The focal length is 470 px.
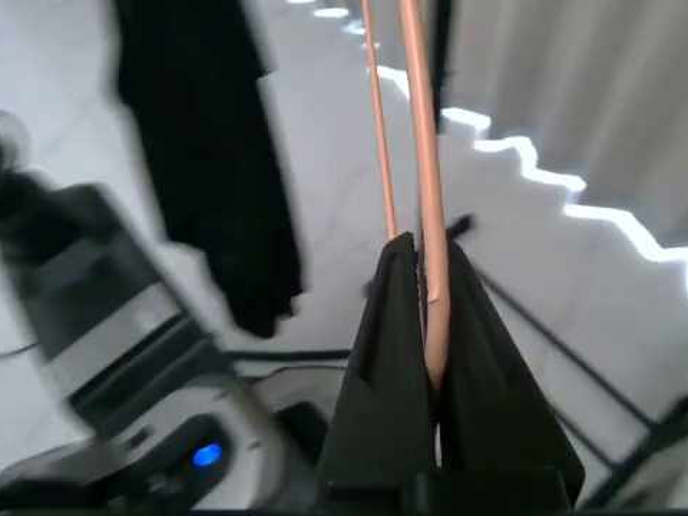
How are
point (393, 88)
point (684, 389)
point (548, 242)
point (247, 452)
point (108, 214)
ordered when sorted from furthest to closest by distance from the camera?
point (393, 88) > point (548, 242) > point (684, 389) > point (108, 214) > point (247, 452)

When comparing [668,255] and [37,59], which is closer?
[668,255]

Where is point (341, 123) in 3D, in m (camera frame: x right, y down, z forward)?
(-0.004, -0.487, 1.690)

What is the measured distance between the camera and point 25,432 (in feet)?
3.645

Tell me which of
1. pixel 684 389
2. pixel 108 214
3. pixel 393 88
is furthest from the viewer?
pixel 393 88

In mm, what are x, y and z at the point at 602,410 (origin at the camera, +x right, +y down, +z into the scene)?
(611, 360, 1044)

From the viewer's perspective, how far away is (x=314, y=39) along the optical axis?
200.4 cm

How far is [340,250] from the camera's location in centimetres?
138.4

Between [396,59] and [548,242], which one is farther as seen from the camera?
[396,59]

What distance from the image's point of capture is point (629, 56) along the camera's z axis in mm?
1205

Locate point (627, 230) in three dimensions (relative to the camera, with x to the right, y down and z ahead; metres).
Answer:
(0.838, -0.083, 1.304)

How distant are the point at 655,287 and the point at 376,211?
819mm

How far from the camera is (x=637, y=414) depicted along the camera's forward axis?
40.37 inches

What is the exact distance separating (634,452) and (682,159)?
839 millimetres

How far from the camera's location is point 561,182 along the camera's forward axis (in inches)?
56.29

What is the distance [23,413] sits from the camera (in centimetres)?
113.6

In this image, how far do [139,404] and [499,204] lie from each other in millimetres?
1210

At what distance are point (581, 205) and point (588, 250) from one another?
16.6 centimetres

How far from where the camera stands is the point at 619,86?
1.281 m

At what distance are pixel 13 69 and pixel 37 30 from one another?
0.278 meters

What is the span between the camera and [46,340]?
49.6 cm

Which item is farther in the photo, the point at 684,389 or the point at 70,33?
the point at 70,33

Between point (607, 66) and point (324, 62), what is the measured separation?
107.7cm
